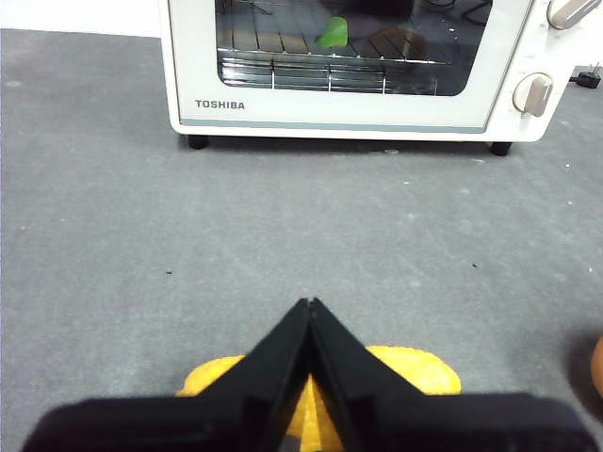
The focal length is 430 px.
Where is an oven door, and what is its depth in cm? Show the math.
Pixel: (357, 113)
Opposite edges: (174, 66), (506, 66)
Span in the image = 506 − 174 = 332 px
True span ≈ 28.7 cm
Depth = focal length × true span ÷ span in the image = 430 × 28.7 ÷ 332 = 37.2 cm
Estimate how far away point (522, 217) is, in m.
0.376
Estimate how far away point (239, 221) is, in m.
0.335
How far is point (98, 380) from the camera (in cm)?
22.3
